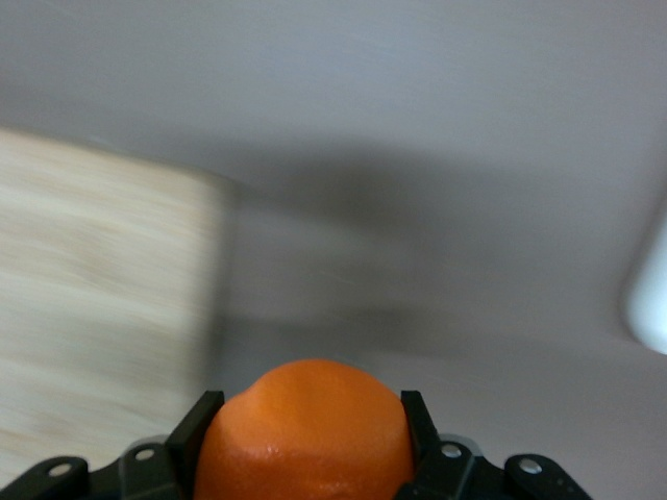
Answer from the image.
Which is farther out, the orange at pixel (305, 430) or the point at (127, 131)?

the point at (127, 131)

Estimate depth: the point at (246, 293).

22.9 cm

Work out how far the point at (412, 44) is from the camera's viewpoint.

18.4 cm

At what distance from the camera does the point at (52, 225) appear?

20.3 cm

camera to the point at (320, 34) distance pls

18.4 cm

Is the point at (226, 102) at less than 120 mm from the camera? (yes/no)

no

